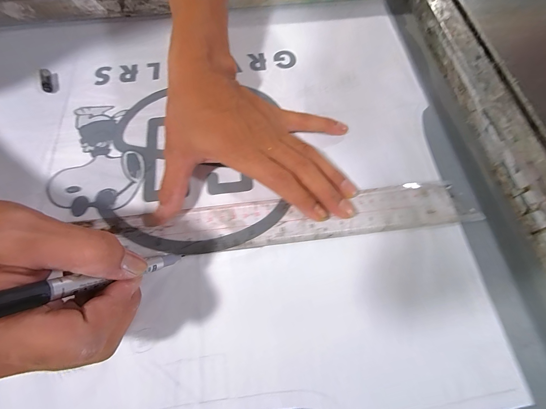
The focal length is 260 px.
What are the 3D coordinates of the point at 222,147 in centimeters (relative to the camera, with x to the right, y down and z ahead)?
(-4.0, -4.6, 21.1)

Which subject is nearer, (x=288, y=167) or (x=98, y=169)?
(x=288, y=167)

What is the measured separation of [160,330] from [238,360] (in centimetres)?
6.1

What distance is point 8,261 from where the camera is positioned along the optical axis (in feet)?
0.409

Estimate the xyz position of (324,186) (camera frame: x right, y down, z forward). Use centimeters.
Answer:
(4.2, -1.5, 21.7)

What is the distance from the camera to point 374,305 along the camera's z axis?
201 millimetres

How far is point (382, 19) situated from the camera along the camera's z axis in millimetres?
323

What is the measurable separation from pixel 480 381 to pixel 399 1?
1.375 ft

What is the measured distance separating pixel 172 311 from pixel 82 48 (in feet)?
1.035

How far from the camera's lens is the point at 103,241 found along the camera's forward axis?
0.145m

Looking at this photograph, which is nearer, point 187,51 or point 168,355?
point 168,355

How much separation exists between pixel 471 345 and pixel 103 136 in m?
0.357

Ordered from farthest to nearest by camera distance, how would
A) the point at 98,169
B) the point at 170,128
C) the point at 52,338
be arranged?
the point at 98,169, the point at 170,128, the point at 52,338

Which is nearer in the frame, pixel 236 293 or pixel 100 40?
pixel 236 293

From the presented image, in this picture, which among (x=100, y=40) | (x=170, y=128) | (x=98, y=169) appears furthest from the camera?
(x=100, y=40)

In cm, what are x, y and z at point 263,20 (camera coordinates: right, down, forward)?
(-1.1, -22.8, 32.7)

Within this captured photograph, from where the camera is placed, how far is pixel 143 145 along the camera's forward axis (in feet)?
0.840

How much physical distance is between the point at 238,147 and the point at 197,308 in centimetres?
12.8

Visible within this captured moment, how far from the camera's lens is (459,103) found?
272mm

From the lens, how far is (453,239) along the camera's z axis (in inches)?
8.58

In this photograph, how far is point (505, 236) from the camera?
218mm

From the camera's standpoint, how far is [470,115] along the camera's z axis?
10.25 inches

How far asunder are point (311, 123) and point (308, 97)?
0.145 ft
